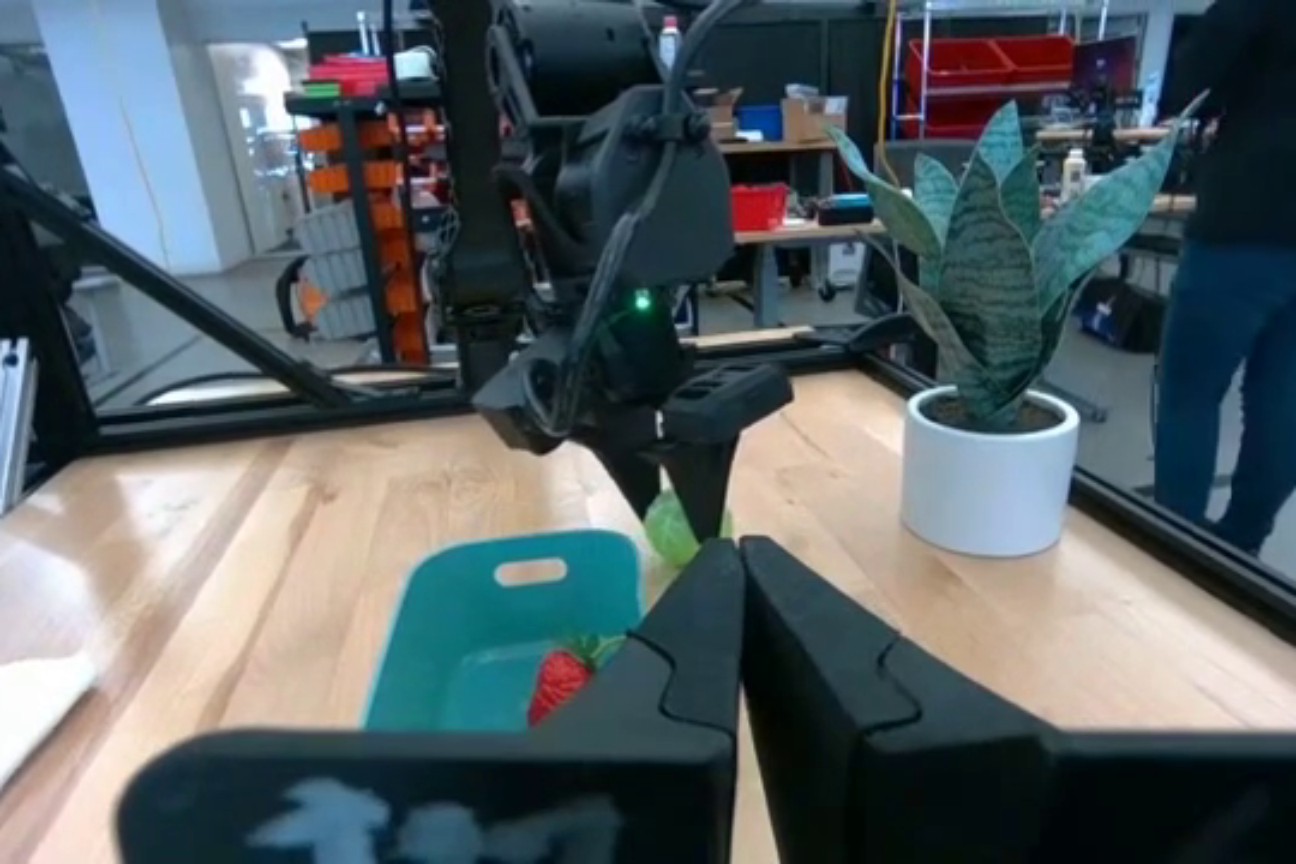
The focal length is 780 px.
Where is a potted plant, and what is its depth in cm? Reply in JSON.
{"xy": [1009, 260], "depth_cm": 37.2}
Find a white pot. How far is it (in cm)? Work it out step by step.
Location: (982, 481)
Edge pixels: (902, 468), (1072, 478)
Span in the image = sqrt((1072 - 902)^2 + (478 - 468)^2) = 170 px
True span: about 9.2 cm
Distance = focal length * true span / span in the image = 780 * 9.2 / 170 = 42.2 cm
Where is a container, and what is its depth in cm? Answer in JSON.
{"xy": [476, 632], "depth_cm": 37.0}
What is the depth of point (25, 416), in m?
0.600
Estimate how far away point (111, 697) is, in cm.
36.8
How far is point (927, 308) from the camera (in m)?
0.424
